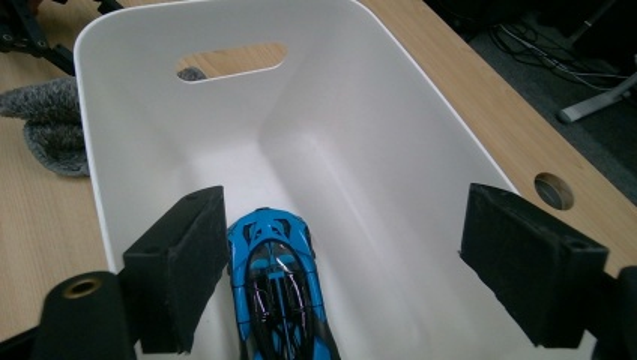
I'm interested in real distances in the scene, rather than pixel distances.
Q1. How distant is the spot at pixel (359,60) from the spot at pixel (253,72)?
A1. 0.088 metres

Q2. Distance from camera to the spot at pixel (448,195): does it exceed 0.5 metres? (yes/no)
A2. No

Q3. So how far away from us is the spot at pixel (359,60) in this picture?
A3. 0.262 metres

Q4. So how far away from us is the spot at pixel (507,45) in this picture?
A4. 1.666 metres

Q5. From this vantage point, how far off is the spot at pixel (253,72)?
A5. 0.271 metres

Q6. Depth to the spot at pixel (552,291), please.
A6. 0.066 metres

